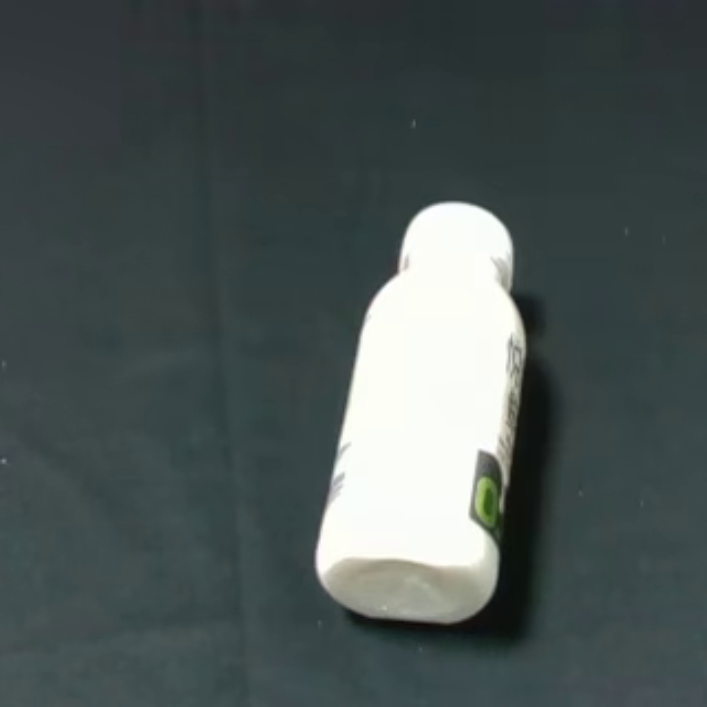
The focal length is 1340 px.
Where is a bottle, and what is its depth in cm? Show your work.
Position in the image: (409, 529)
Edge pixels: (348, 402), (514, 422)
Span in pixels = √((514 - 348)² + (422 - 402)²) = 167 px
Physical span ≈ 5.5 cm
Depth = focal length · physical span / span in pixels = 1340 · 5.5 / 167 = 44.1 cm
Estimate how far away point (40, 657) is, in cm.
42.4
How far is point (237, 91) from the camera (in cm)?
56.6
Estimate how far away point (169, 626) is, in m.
0.432
